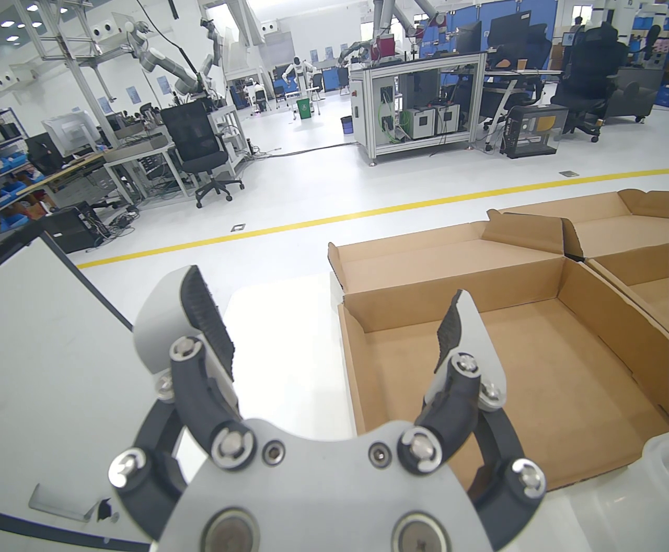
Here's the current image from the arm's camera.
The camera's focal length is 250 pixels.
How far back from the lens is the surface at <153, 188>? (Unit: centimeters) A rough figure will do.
around 349cm

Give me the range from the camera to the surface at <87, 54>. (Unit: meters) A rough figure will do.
around 2.86m

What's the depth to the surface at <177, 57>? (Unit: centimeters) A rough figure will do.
around 306cm

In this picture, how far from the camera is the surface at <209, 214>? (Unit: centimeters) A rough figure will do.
around 265cm

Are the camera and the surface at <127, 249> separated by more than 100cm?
yes

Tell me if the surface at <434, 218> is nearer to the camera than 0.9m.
no

